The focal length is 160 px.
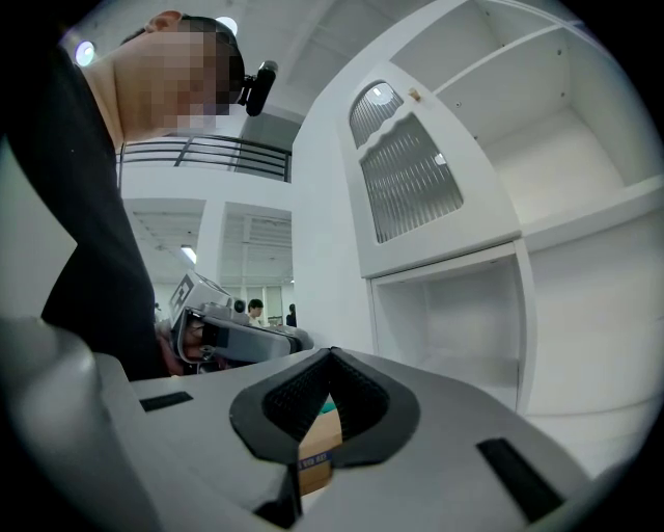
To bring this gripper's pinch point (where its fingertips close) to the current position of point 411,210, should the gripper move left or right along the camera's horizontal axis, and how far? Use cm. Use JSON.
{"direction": "right", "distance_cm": 15.3}

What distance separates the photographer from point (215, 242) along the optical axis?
1298mm

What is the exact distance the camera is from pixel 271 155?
198.1cm

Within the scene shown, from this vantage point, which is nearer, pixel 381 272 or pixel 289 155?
pixel 381 272

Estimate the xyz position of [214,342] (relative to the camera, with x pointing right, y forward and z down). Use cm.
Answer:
(-12.1, 13.2, 7.5)

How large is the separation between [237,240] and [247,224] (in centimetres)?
56.6

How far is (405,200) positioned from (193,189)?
196.1 centimetres

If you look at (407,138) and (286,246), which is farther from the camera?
(286,246)

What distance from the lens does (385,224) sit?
12.33 inches

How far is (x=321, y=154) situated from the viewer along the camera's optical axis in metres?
1.197

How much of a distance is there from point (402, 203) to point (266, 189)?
1882 millimetres

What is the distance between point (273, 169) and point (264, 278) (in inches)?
129.54

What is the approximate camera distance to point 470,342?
331 mm

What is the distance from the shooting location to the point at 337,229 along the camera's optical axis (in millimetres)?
945

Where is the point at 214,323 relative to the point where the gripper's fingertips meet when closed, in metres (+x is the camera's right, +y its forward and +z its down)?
(-0.115, 0.030, 0.003)

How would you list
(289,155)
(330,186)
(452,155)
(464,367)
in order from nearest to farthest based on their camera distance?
(452,155) → (464,367) → (330,186) → (289,155)

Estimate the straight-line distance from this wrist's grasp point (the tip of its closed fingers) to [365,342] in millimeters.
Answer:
696

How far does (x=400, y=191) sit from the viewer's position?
0.908 ft

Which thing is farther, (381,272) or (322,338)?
(322,338)

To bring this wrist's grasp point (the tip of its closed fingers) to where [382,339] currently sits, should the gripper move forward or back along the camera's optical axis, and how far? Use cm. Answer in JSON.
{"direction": "forward", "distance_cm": 22.1}

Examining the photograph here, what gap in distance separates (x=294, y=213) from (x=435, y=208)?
181.7 centimetres

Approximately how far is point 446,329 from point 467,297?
0.384 feet

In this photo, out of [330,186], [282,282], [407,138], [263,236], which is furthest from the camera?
[282,282]

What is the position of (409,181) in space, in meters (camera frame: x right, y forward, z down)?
(0.149, 0.259, -0.169)

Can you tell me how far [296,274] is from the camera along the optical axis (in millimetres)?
1649

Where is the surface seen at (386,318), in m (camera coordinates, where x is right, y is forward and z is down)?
(0.123, 0.330, 0.108)

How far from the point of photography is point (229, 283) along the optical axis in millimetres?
4052
